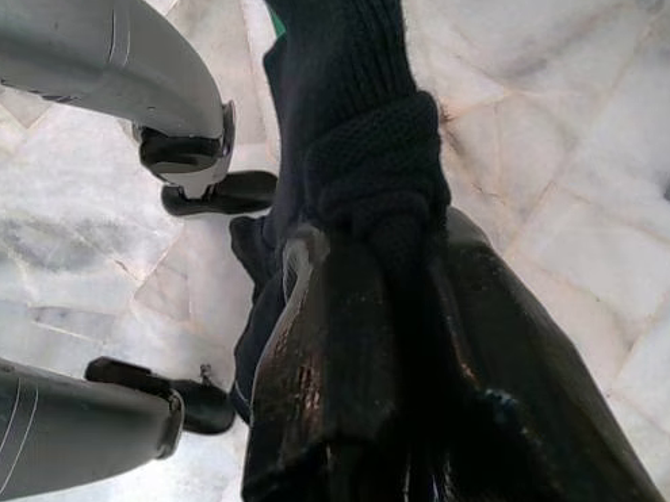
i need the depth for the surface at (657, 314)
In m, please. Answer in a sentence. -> Relative to the camera, the surface at (657, 314) sits at a depth of 0.882 m.
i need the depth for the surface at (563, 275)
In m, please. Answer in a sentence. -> Relative to the camera, the surface at (563, 275) sits at a depth of 0.889 m.
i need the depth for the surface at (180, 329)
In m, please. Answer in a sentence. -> Relative to the camera, the surface at (180, 329) sits at a depth of 0.840 m.
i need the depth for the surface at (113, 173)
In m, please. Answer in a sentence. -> Relative to the camera, the surface at (113, 173) sits at a depth of 0.896 m.
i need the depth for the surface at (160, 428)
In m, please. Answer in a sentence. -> Relative to the camera, the surface at (160, 428) sits at a depth of 0.468 m.
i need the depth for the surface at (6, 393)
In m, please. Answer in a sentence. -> Relative to the camera, the surface at (6, 393) sits at a depth of 0.312 m.
